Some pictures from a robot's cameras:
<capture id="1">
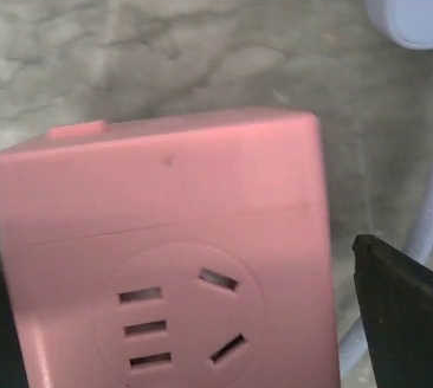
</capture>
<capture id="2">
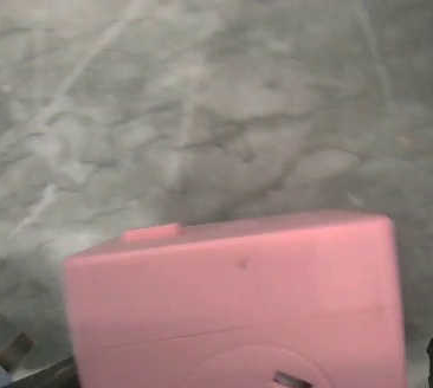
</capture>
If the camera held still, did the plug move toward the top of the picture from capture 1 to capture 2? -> no
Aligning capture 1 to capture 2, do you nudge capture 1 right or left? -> right
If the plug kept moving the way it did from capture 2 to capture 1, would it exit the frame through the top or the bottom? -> the top
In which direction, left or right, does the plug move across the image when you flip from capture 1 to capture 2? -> right
